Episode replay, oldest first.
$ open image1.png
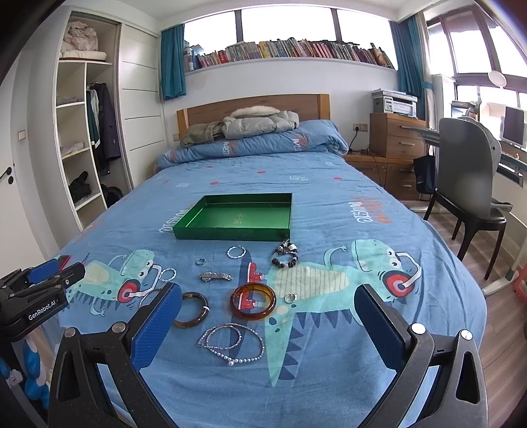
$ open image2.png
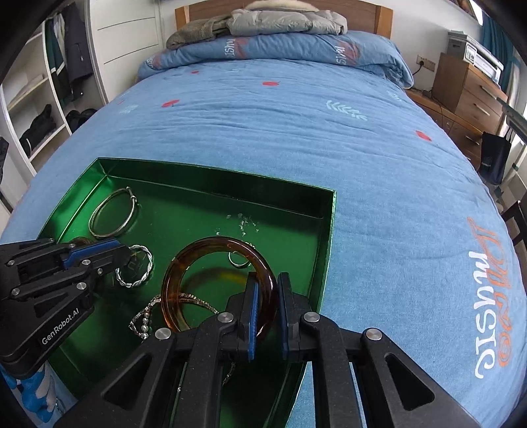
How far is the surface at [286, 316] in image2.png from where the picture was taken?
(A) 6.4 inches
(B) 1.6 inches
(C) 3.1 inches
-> C
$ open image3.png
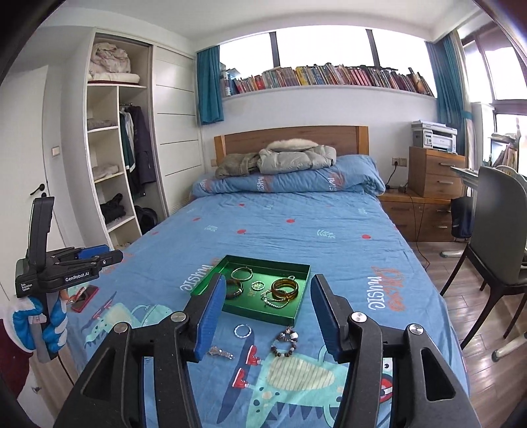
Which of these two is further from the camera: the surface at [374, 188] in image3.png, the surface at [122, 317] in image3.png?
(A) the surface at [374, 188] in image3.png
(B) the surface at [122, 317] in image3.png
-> A
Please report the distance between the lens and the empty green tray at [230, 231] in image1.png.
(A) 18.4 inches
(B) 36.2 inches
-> A
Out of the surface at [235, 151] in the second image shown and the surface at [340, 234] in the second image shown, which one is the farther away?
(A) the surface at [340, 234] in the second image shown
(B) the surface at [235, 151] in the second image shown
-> B
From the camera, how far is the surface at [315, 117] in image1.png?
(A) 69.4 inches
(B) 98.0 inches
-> A
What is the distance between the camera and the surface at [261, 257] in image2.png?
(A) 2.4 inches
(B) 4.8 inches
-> B
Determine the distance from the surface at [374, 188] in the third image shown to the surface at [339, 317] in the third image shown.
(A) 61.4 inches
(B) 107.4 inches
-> A
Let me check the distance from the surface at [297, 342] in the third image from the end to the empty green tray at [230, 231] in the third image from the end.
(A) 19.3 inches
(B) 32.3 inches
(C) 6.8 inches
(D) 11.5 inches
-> D
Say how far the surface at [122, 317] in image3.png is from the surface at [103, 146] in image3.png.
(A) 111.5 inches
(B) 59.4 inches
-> B
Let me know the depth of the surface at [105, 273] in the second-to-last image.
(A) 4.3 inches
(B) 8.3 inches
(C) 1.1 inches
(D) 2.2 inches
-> A
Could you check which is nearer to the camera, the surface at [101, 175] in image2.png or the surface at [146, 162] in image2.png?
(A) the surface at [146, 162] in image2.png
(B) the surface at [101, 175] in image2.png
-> A
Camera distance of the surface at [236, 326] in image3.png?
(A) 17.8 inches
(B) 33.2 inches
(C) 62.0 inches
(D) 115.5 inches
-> A
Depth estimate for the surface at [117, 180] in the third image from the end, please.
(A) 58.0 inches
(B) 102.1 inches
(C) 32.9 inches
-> A
